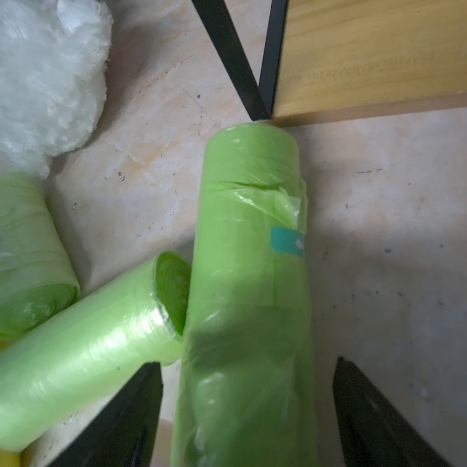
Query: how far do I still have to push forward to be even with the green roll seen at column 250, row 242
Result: Roughly 2.7 centimetres.
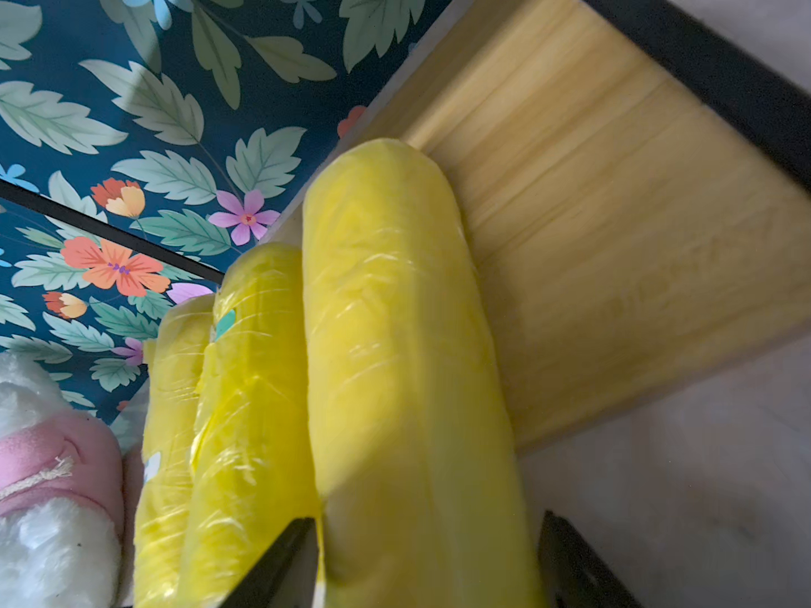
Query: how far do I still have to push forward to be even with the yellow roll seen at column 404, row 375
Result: Roughly 1.8 centimetres.
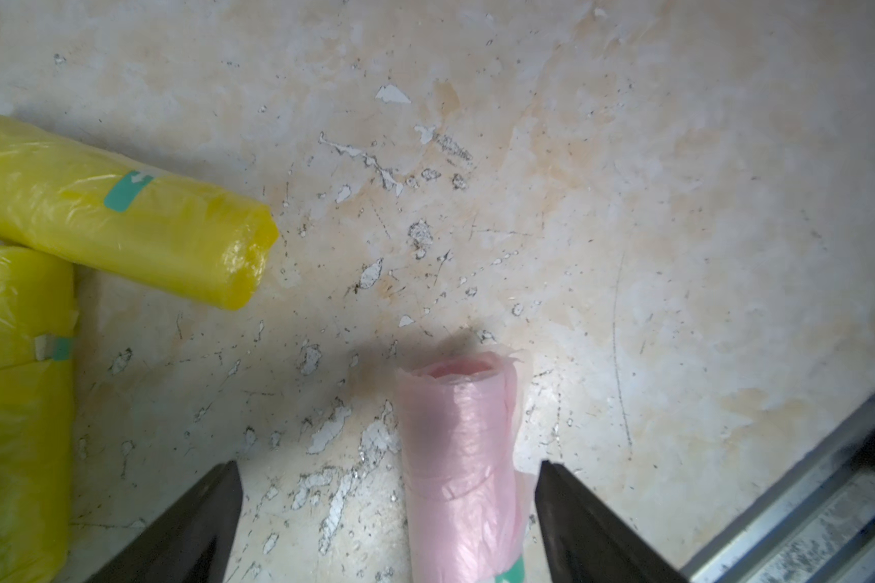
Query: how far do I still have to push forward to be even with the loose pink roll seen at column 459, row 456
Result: Roughly 3.1 centimetres.
